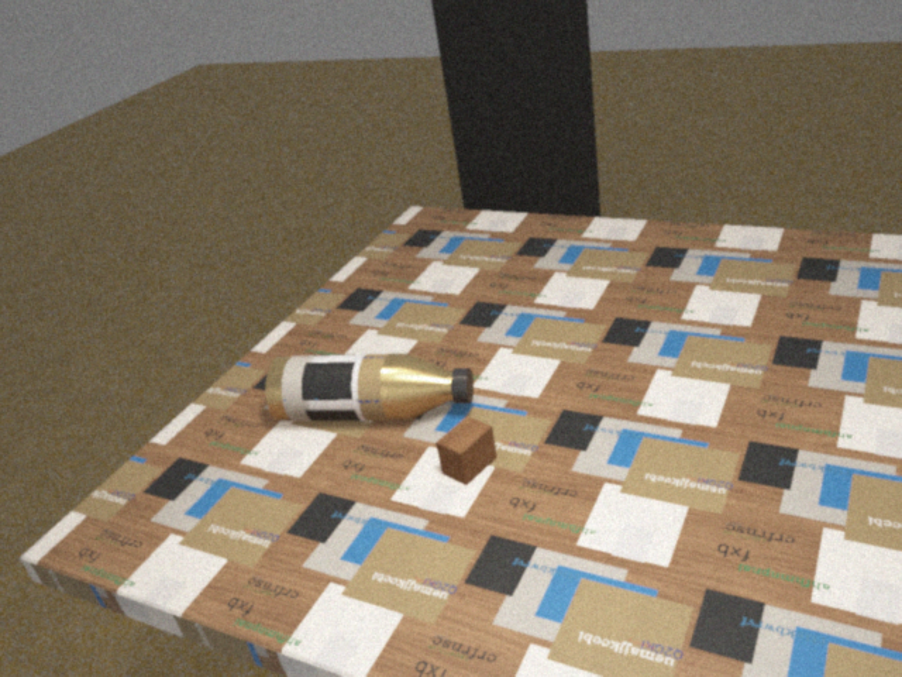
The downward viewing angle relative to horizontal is 32°.
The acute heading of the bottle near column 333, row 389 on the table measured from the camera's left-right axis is 10°.
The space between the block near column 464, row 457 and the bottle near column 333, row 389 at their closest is 33 millimetres.
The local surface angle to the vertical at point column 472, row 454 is 1°.
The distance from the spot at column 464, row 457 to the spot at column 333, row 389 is 141 millimetres.
